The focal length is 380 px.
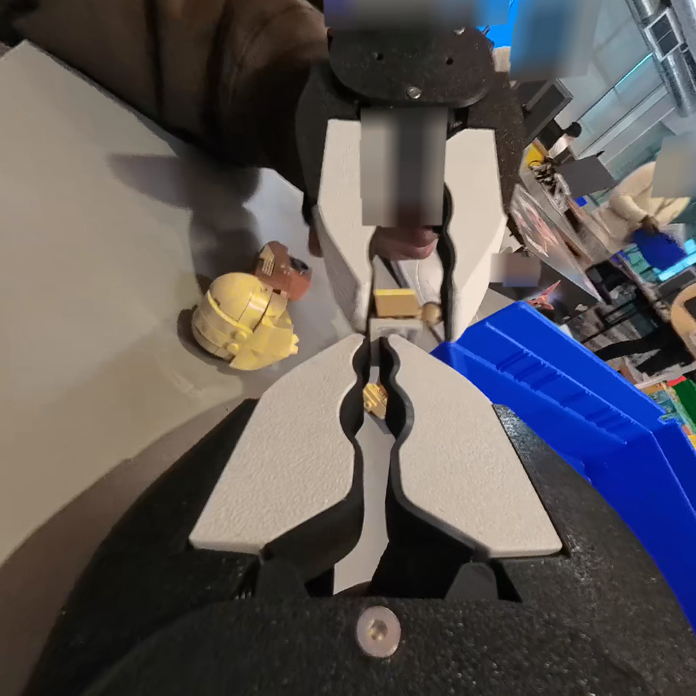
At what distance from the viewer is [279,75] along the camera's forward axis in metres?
0.243

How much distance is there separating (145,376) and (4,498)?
0.208 ft

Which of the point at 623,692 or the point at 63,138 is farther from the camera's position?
the point at 63,138

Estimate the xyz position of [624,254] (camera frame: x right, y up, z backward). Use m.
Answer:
(2.485, 0.825, -3.269)

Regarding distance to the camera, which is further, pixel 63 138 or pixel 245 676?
pixel 63 138

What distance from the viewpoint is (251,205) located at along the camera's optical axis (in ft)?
0.978

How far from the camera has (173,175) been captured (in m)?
0.265

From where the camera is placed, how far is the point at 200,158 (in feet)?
0.962

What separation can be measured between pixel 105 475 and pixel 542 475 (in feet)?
0.498

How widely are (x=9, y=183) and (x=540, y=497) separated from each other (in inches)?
9.82

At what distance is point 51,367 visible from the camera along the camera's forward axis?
0.160 m

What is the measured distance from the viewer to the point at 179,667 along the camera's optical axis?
0.046 meters

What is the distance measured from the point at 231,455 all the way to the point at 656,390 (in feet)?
6.399

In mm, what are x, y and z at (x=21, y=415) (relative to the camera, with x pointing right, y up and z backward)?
(-115, -25, -146)

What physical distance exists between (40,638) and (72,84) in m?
0.289

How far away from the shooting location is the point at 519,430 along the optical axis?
0.278ft

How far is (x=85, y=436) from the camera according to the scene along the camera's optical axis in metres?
0.153

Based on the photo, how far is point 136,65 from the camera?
25.9 centimetres

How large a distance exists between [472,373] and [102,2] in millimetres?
321

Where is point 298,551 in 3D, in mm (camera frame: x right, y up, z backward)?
(-8, -35, -65)
